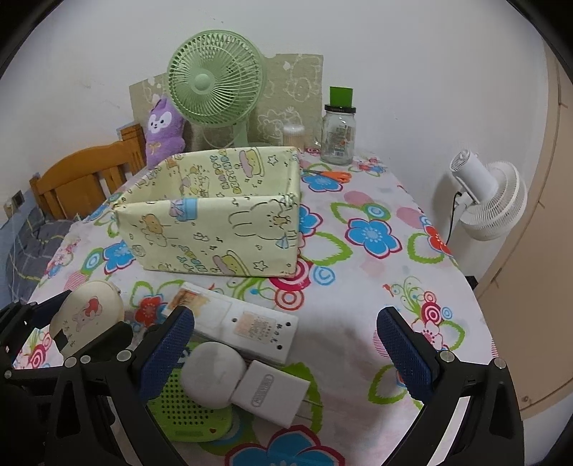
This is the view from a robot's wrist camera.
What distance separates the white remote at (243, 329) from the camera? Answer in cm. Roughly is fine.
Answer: 17 cm
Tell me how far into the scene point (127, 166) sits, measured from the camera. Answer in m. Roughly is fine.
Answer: 0.61 m
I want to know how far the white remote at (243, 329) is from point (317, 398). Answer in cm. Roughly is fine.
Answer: 8 cm
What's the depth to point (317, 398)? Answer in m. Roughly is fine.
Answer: 0.14 m
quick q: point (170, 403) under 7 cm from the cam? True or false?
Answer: False
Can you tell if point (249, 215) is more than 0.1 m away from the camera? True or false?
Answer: True
